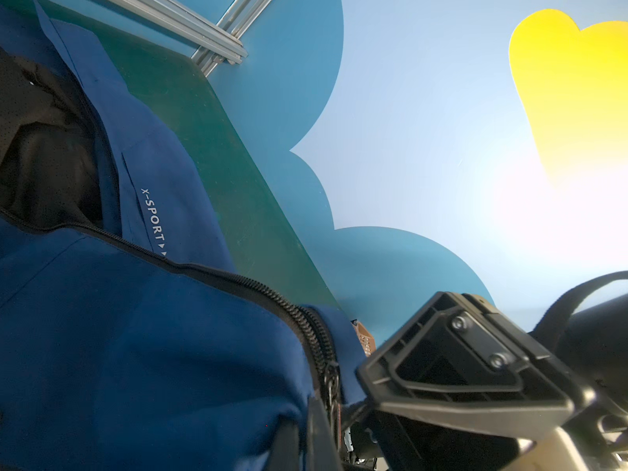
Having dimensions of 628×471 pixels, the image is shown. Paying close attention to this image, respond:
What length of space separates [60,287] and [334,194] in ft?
1.783

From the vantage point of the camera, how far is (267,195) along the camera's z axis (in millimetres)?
599

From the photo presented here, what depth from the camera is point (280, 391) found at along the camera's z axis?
0.086 metres

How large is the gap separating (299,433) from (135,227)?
0.243m

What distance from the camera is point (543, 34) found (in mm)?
479

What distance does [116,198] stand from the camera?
9.49 inches

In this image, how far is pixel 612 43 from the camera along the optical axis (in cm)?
46.6

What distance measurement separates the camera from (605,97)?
48.6 centimetres

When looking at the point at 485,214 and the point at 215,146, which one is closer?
the point at 215,146

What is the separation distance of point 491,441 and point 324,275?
2.052ft

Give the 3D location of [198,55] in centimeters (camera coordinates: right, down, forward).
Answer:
(-24.6, -35.1, 57.2)

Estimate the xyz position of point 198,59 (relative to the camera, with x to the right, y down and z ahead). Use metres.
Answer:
(-0.249, -0.346, 0.576)

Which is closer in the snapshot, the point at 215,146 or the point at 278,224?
the point at 215,146

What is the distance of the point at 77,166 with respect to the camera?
0.236 m

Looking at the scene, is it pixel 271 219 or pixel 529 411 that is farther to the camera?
pixel 271 219

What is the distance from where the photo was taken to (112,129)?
0.256m

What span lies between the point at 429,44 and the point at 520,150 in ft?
0.819

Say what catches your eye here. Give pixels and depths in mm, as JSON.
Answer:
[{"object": "white lettering", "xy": [153, 220], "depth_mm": 257}, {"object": "zipper teeth", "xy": [274, 296], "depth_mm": 116}]
